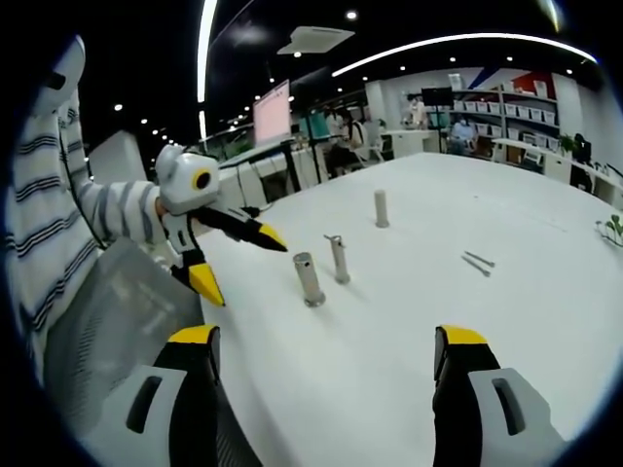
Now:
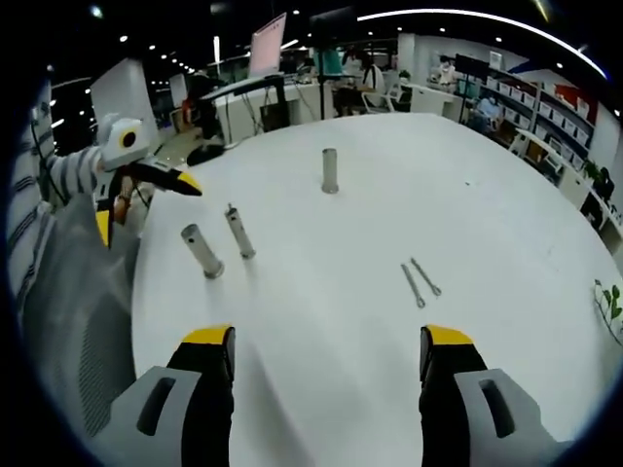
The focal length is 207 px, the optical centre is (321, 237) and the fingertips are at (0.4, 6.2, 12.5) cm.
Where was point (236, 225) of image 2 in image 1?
[339, 251]
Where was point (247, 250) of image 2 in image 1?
[343, 276]
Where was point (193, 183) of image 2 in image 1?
[274, 236]
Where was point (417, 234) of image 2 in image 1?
[460, 237]
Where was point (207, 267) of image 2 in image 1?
[311, 296]
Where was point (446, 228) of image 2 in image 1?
[477, 227]
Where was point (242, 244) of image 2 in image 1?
[341, 270]
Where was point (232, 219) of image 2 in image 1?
[337, 245]
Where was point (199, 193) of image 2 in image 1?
[281, 247]
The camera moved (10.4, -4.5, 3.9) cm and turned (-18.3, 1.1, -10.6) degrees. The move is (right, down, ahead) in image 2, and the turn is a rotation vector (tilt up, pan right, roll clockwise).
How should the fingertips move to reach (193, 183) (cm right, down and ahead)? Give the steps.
In image 1: (274, 236)
Lens distortion: too large to triangulate
Depth ≈ 25.2 cm
Right of the camera ≈ -18.7 cm
Down from the camera ≈ -8.0 cm
From the fingertips = (right, down, depth) − fingertips = (-18.7, -8.0, 25.2) − (0.4, 6.2, 12.5) = (-19.1, -14.2, 12.7) cm
Between the fingers? no
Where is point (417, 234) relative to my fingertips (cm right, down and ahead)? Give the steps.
In image 1: (460, 237)
Lens distortion: too large to triangulate
Depth ≈ 23.8 cm
Right of the camera ≈ 11.9 cm
Down from the camera ≈ -0.4 cm
From the fingertips = (right, down, depth) − fingertips = (11.9, -0.4, 23.8) − (0.4, 6.2, 12.5) = (11.5, -6.6, 11.3) cm
Between the fingers? no
